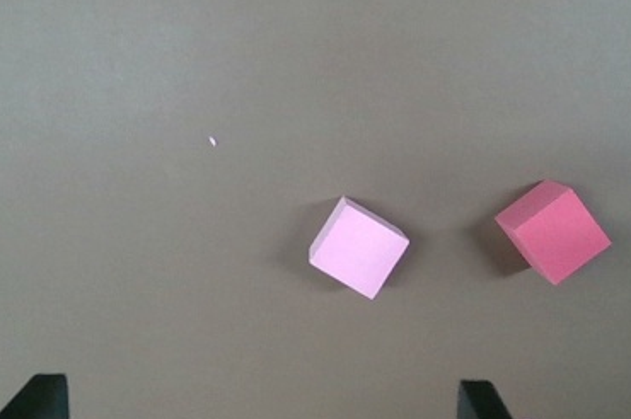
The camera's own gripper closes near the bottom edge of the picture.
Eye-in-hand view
the pink block @ (358, 249) distance (gripper tips):
15.4in
